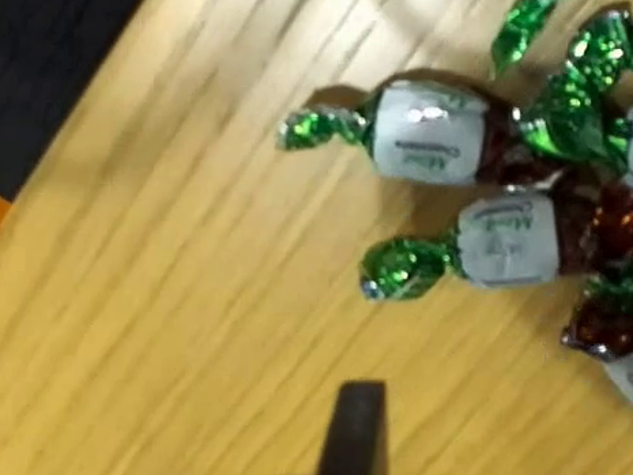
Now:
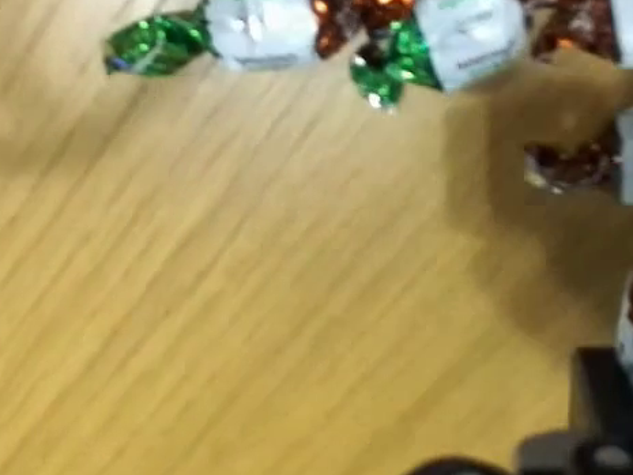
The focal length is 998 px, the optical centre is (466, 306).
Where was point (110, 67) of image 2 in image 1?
[365, 288]
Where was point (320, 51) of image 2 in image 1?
[563, 271]
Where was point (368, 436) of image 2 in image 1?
out of view
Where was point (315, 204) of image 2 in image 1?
[540, 395]
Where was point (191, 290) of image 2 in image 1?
[418, 472]
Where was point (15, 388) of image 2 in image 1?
out of view
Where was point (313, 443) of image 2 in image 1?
out of view
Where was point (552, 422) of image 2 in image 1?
out of view
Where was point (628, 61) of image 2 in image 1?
out of view
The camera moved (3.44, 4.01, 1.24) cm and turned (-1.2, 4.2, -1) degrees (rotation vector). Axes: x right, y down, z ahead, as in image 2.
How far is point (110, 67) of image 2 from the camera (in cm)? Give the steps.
In image 1: (365, 288)
Lens distortion: small
With the camera's turn undone = (365, 288) rotated by (1.2, -4.2, 1) degrees = (291, 264)
Shift in y = 264 - 67 = 197 px
Pixels from centre = 264 - 306 = -42 px
Depth = (focal length * move down - pixels from centre * move ahead) / shift = (998 * 4.01 - (-42) * 1.24) / 197 = (4001.98 - (-52.08)) / 197 = 4054.06 / 197 = 20.6 cm
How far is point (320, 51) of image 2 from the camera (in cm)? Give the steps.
In image 1: (563, 271)
Lens distortion: small
With the camera's turn undone = (563, 271) rotated by (1.2, -4.2, 1) degrees = (490, 251)
Shift in y = 251 - 51 = 200 px
Pixels from centre = 251 - 306 = -55 px
Depth = (focal length * move down - pixels from centre * move ahead) / shift = (998 * 4.01 - (-55) * 1.24) / 200 = (4001.98 - (-68.2)) / 200 = 4070.18 / 200 = 20.4 cm
